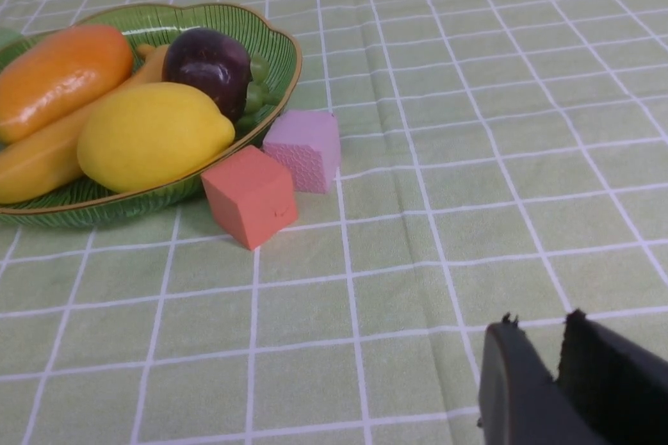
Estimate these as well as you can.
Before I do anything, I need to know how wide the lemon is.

54 mm.

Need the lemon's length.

82 mm.

